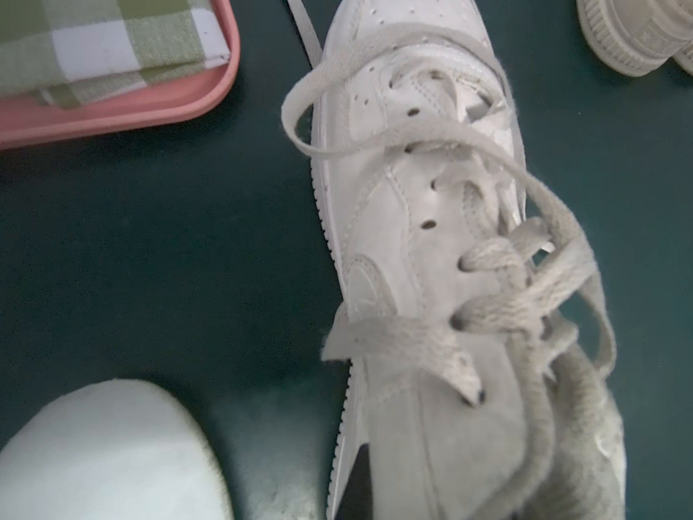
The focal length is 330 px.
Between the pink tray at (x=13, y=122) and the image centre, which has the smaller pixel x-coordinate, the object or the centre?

the object

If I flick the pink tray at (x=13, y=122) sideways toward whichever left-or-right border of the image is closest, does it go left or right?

left

